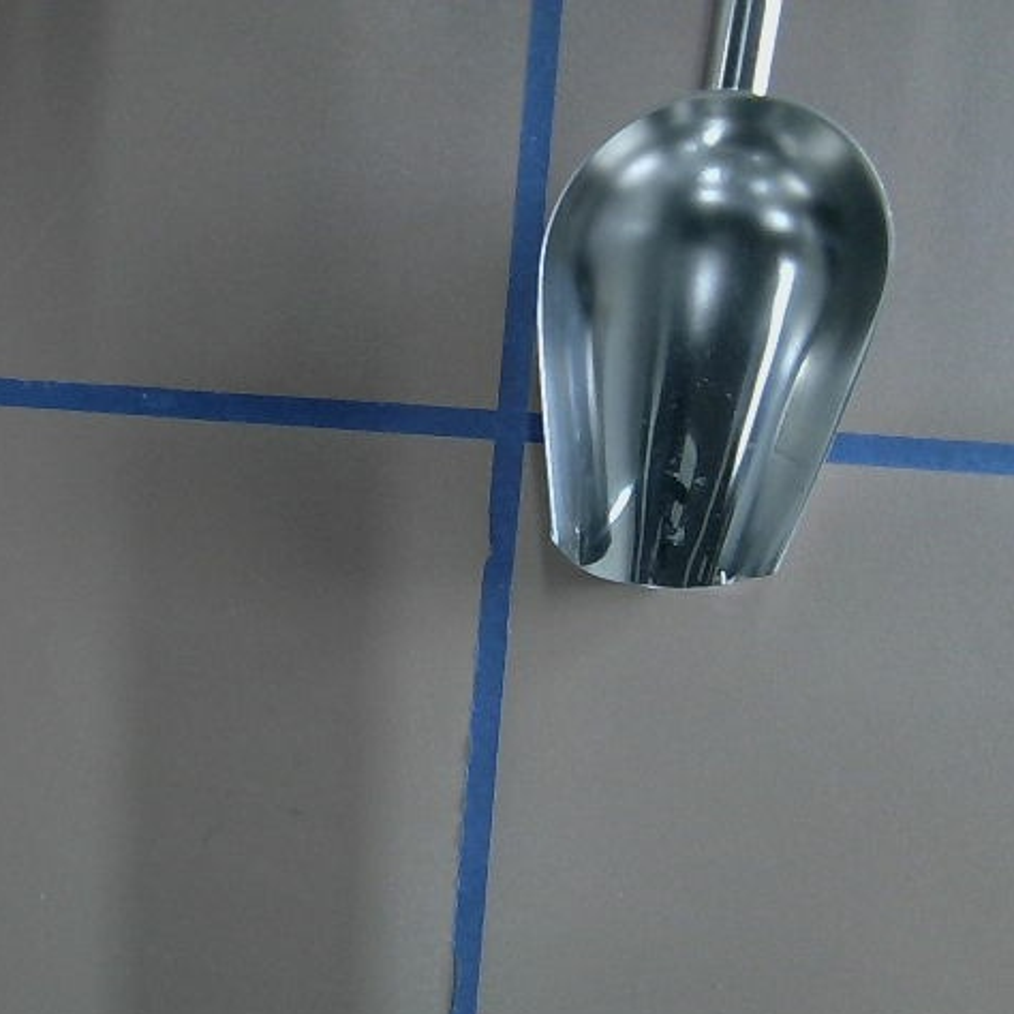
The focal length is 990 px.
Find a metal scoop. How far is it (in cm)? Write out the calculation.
Location: (711, 364)
Opposite edges: (538, 294), (880, 294)
Apparent size = 880 - 538 = 342 px
Physical size: about 9.7 cm
Distance from the camera = focal length * physical size / apparent size = 990 * 9.7 / 342 = 28.1 cm
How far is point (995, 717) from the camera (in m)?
0.318
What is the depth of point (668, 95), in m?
0.322
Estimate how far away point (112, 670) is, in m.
0.350
